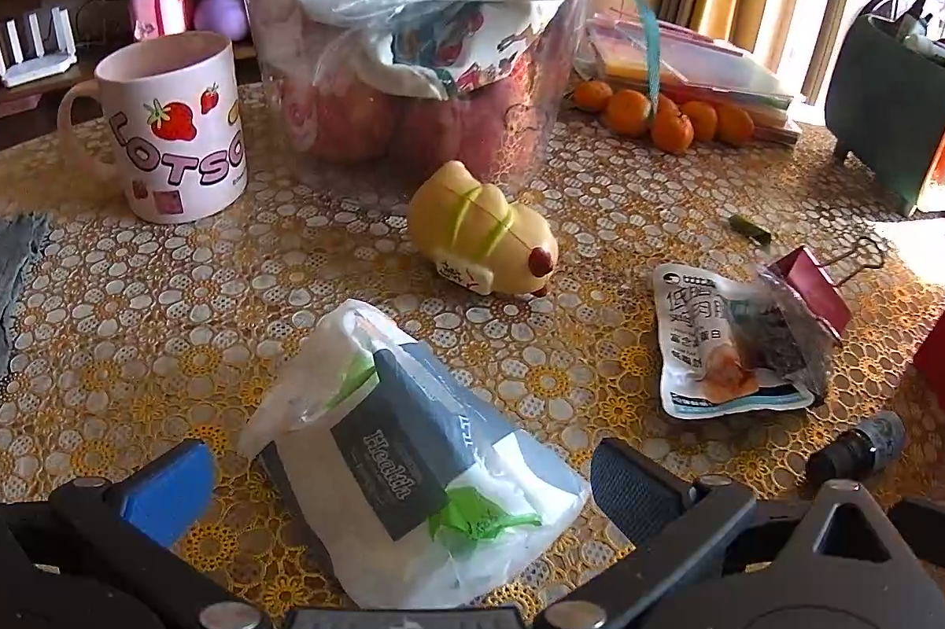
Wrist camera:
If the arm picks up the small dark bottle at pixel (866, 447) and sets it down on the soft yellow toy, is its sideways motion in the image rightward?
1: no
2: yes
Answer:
1
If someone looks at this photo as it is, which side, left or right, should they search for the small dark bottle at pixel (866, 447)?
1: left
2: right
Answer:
2
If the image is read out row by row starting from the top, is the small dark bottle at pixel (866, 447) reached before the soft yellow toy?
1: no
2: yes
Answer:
1
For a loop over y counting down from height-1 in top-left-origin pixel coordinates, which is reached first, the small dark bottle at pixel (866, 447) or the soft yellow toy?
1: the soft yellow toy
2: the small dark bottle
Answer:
2
